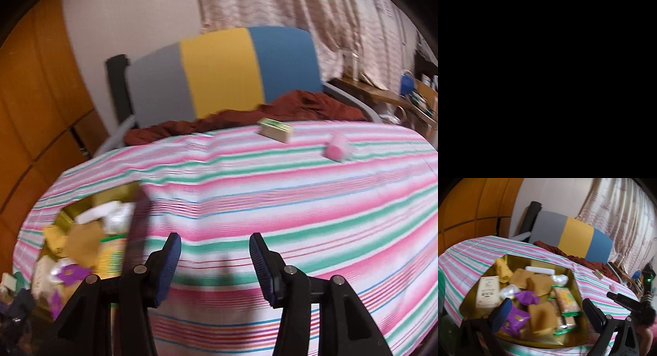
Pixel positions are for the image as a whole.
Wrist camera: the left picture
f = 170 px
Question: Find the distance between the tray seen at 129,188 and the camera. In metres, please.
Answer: 0.260 metres

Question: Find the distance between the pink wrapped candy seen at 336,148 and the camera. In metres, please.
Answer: 0.262 metres

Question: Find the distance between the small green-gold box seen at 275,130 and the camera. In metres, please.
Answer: 0.342 metres

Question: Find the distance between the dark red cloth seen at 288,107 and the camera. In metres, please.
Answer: 0.503 metres

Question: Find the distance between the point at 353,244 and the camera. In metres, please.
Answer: 0.155 metres

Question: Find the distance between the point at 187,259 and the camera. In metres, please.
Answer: 0.196 metres

